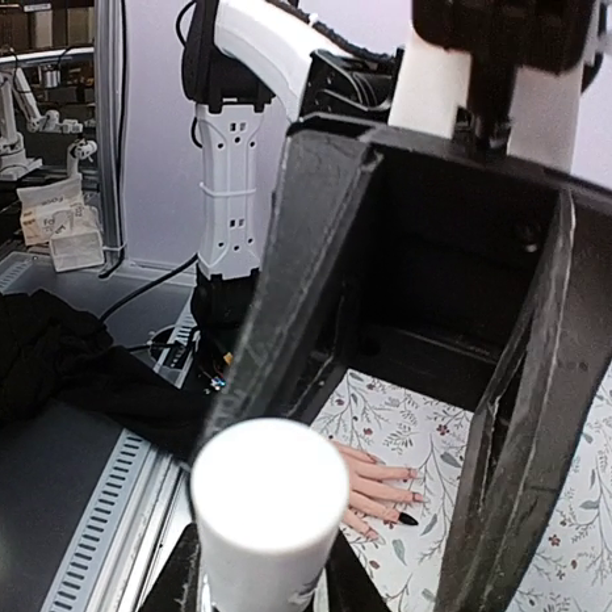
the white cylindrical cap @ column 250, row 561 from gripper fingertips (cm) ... 5
